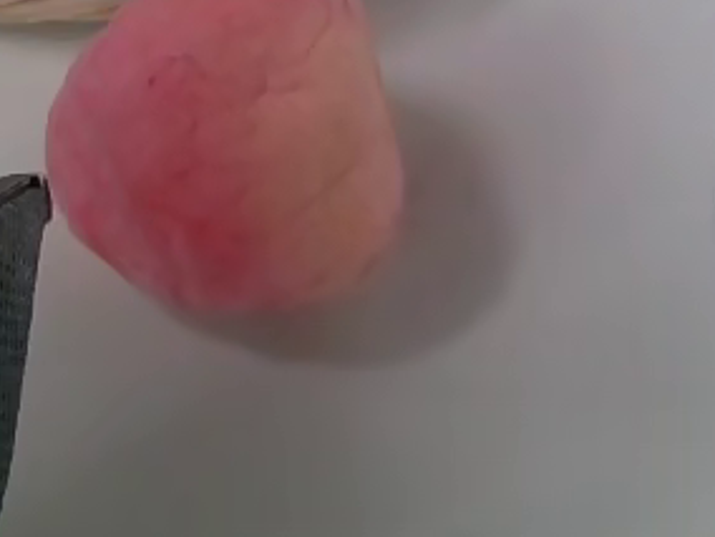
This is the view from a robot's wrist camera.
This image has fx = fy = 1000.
- Euclidean distance the surface at (305, 245) to the surface at (96, 155): 0.037 meters.
- Euclidean distance the surface at (255, 132) to the surface at (527, 303): 0.067 meters.
- Euclidean distance the surface at (142, 167) to the surface at (320, 233): 0.032 meters.
